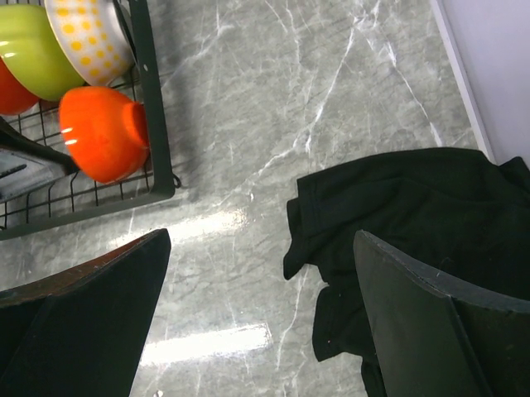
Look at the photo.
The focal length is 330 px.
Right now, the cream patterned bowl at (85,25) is 335mm from the gripper tips.
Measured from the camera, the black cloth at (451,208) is 323mm away.
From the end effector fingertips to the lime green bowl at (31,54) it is 379mm.
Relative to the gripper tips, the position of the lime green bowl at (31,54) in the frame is higher.
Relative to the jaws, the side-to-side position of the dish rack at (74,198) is 266mm to the left.
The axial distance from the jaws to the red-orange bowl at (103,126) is 186mm.
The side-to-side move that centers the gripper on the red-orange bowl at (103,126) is 169mm to the left.
